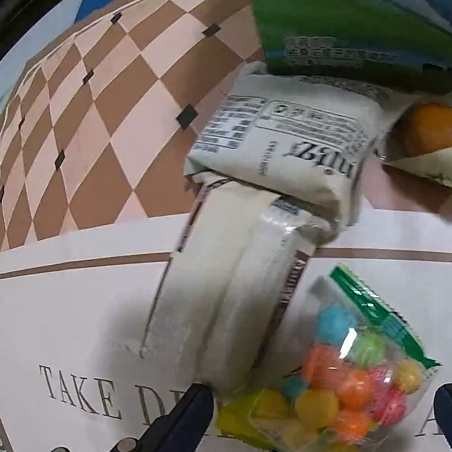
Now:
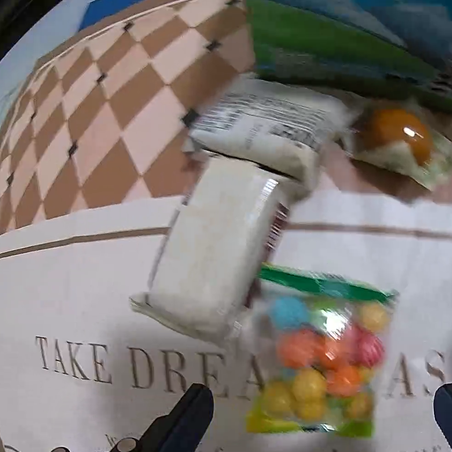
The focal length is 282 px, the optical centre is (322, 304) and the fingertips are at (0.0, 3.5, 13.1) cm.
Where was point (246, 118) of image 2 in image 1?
[257, 133]
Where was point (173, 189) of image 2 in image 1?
[171, 207]
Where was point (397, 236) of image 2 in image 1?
[436, 260]
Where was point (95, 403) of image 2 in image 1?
[106, 436]
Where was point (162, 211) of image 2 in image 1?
[160, 233]
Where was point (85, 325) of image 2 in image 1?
[88, 357]
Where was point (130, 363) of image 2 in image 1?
[139, 401]
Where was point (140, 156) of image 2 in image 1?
[131, 167]
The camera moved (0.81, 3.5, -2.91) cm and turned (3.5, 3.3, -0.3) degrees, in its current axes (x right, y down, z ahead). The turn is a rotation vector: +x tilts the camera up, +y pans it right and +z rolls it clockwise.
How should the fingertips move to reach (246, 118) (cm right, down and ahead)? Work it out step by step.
Same point in image 1: (257, 133)
Lens distortion: too large to triangulate
Depth by eye ~ 16.4 cm
Right of the camera ~ -5.4 cm
Down from the camera ~ -13.3 cm
Offset = (right, down, depth) - fingertips = (-5.4, -13.3, 16.4) - (0.0, 3.5, 13.1) = (-5.4, -16.8, 3.3) cm
Is that point where the fingertips would close? no
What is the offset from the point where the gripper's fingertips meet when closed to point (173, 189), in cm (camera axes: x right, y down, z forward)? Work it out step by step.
Same point in image 1: (171, 207)
Lens distortion: too large to triangulate
Depth by eye ~ 18.5 cm
Right of the camera ~ -11.7 cm
Down from the camera ~ -9.0 cm
Offset = (right, down, depth) - fingertips = (-11.7, -9.0, 18.5) - (0.0, 3.5, 13.1) = (-11.7, -12.5, 5.4) cm
Is that point where the fingertips would close? no
